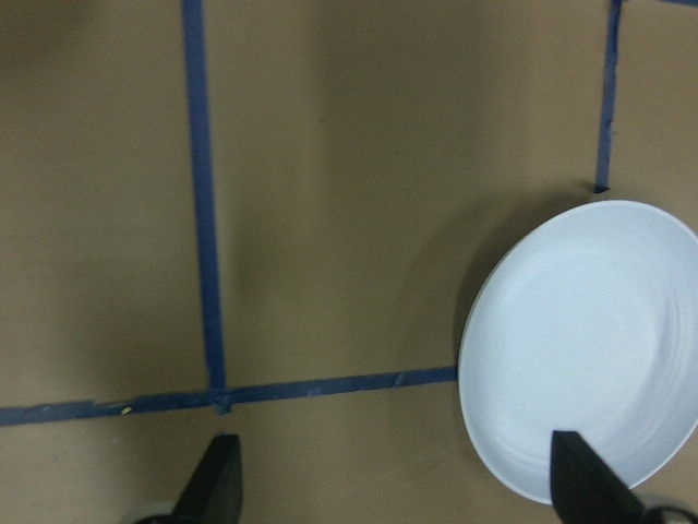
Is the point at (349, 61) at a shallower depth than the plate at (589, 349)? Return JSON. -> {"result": true}
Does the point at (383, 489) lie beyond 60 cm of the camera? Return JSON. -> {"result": false}
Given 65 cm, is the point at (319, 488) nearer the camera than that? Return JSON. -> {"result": true}
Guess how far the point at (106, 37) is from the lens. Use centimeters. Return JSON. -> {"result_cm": 23.6}
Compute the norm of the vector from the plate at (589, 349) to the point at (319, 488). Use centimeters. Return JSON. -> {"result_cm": 20.1}
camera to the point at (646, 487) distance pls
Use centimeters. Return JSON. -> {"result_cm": 38.5}
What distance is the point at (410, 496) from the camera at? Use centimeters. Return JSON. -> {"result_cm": 32.6}
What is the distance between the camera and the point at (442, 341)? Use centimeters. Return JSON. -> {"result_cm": 31.4}
